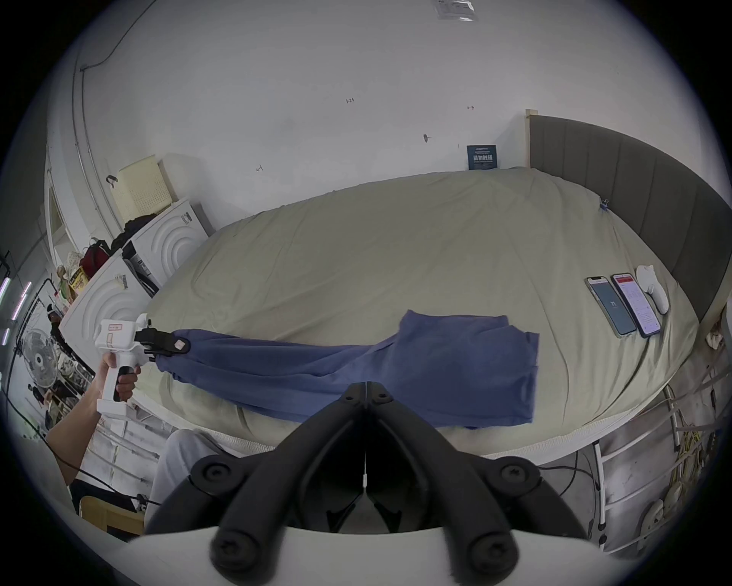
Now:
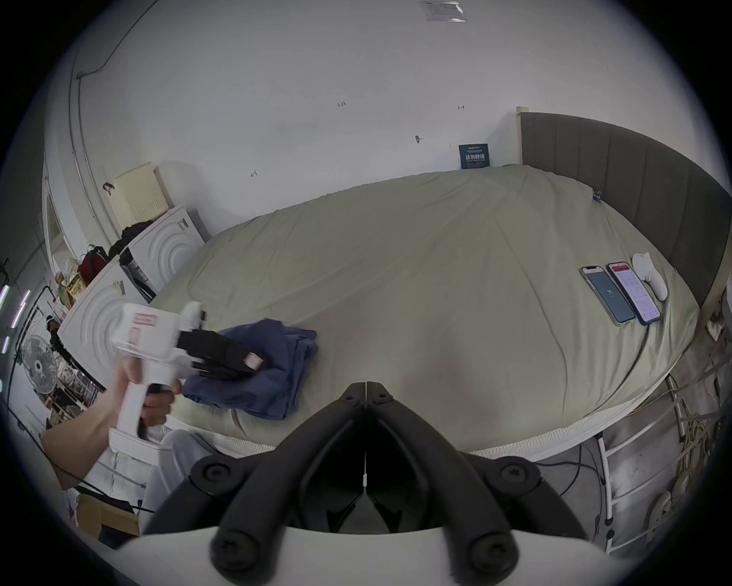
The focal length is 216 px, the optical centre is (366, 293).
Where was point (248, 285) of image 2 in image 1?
[254, 283]
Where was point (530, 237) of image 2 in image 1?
[537, 244]
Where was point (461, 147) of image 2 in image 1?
[469, 147]
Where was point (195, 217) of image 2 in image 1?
[199, 211]
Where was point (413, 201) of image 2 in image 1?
[421, 202]
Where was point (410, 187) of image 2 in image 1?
[418, 187]
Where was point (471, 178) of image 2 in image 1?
[480, 180]
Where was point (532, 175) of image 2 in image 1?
[540, 179]
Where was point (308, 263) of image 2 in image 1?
[315, 262]
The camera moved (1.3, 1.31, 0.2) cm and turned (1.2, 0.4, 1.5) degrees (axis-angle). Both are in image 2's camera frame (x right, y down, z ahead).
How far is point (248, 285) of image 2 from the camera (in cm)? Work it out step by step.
Same point in image 1: (254, 283)
Lens distortion: too large to triangulate
Depth: about 53.7 cm
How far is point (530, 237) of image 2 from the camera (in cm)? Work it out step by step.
Same point in image 1: (537, 244)
Lens distortion: too large to triangulate
Depth: about 38.4 cm
